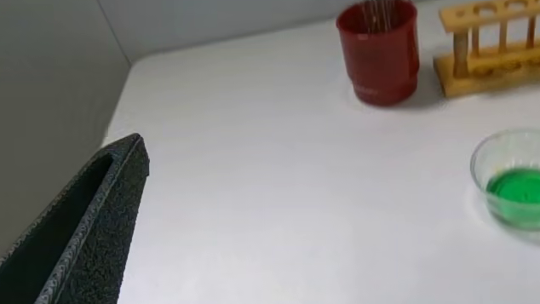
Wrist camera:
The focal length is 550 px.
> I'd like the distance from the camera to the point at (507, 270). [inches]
15.4 inches
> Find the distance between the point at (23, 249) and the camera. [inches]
3.5 inches
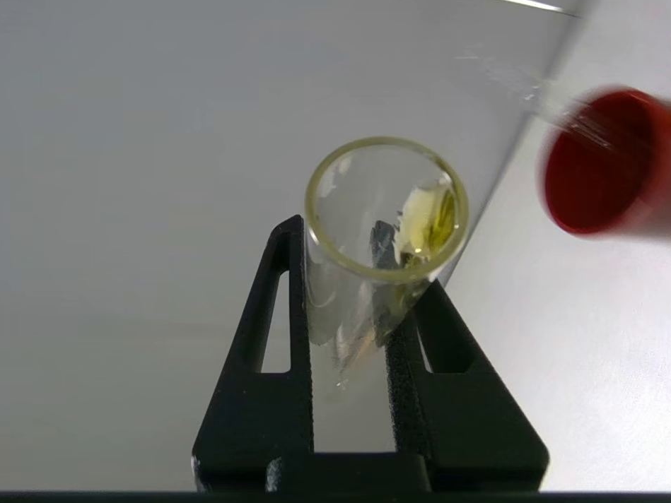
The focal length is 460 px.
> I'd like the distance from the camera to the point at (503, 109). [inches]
17.4 inches
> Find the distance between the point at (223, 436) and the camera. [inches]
2.8 inches
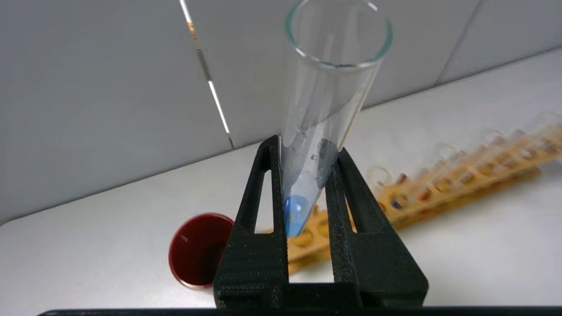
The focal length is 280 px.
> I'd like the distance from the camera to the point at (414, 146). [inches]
18.3 inches
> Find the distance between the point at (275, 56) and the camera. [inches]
14.5 inches
